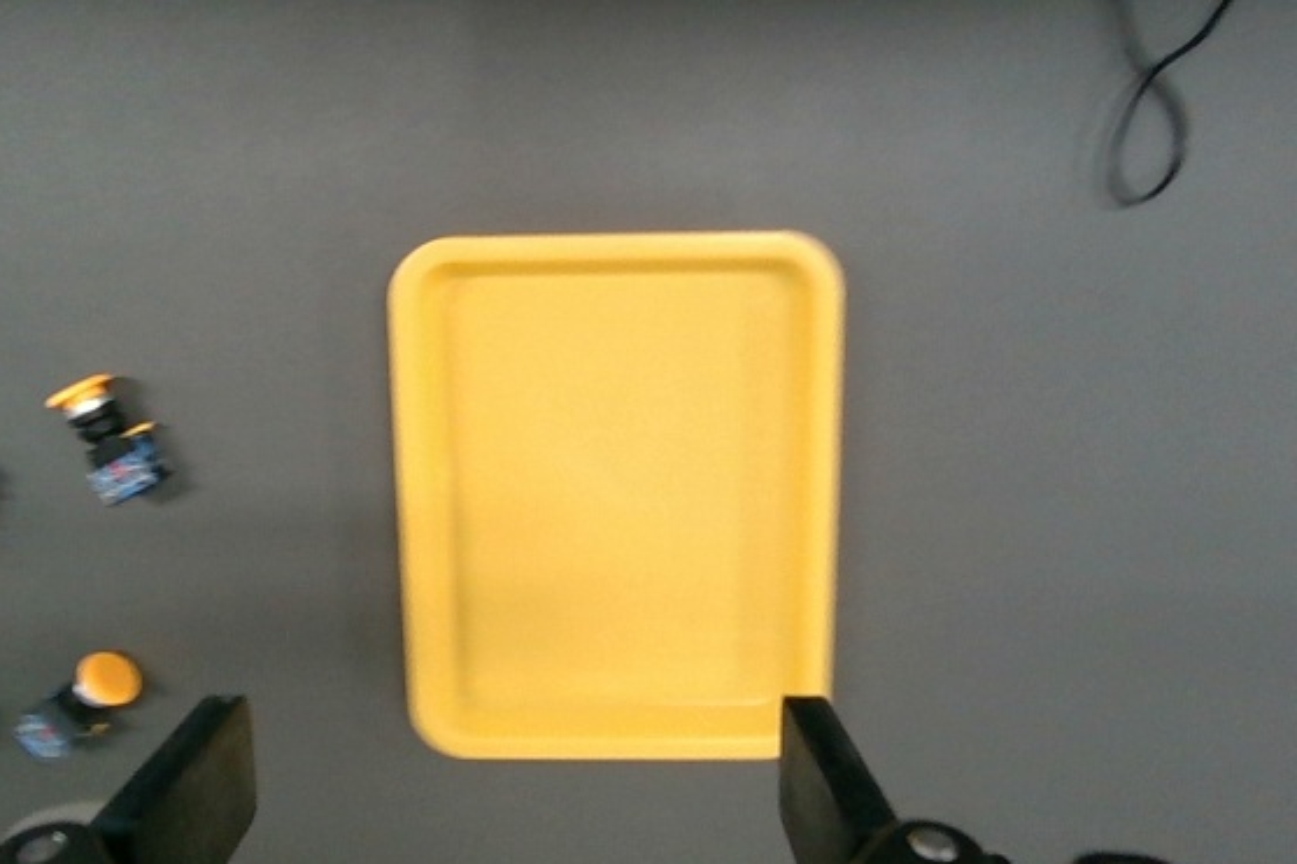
To fit around the yellow tray at (615, 406), the fingers should spread 26.8 cm.
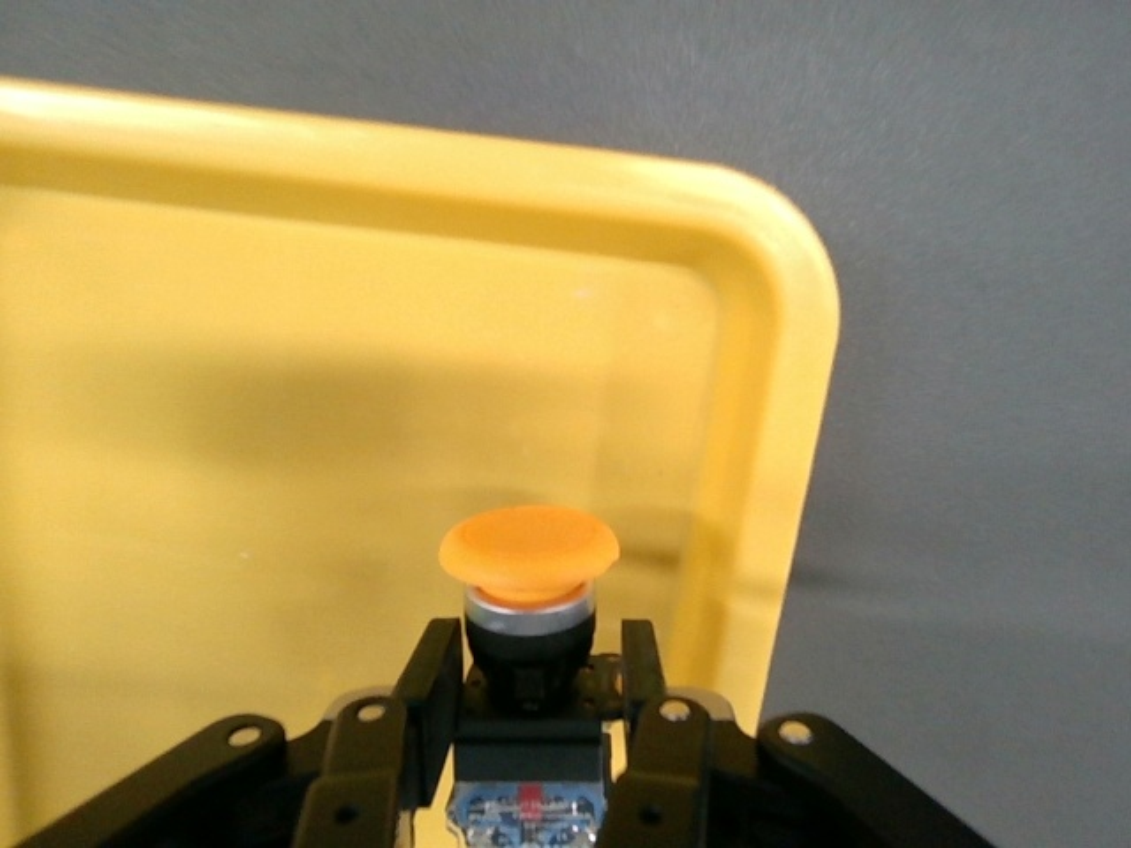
To fit around the yellow-capped button at (527, 557), the fingers should spread 3.6 cm.
